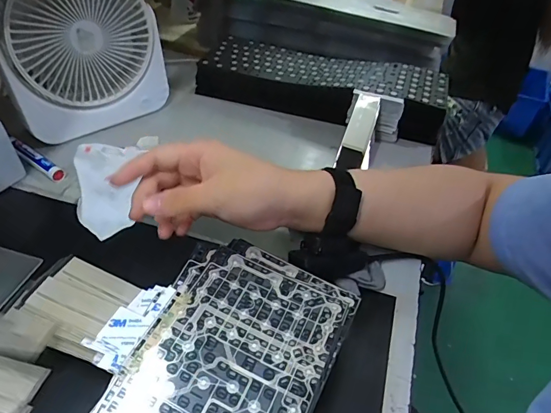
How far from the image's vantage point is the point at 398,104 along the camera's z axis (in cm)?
54.9

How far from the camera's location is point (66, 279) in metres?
0.334

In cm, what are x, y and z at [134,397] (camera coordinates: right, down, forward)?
(-9.3, 12.6, 26.4)

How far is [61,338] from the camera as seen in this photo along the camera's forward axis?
0.299 meters

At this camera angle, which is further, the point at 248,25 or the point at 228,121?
the point at 248,25

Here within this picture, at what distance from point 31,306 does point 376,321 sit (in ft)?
0.960

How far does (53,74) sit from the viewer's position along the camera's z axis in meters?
0.501

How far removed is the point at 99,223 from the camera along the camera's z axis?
42.8 cm

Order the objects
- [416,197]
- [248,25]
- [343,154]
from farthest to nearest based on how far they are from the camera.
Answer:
1. [248,25]
2. [343,154]
3. [416,197]

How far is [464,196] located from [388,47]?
40.5 cm

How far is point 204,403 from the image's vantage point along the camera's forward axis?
10.59 inches

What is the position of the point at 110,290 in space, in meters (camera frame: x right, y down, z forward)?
(-0.133, 0.068, 0.323)

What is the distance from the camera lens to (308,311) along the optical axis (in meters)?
0.321

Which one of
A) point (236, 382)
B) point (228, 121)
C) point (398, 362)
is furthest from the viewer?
point (228, 121)

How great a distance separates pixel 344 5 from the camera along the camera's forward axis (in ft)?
2.444

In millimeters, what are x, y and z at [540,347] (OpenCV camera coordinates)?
(330, 176, 500)

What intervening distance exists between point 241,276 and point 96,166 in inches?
9.30

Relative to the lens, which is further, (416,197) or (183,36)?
(183,36)

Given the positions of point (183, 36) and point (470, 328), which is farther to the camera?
point (183, 36)

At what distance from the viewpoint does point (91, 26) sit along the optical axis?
464 millimetres

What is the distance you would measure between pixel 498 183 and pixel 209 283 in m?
0.308

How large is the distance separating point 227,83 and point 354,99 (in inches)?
8.07

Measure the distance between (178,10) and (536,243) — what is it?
798 millimetres
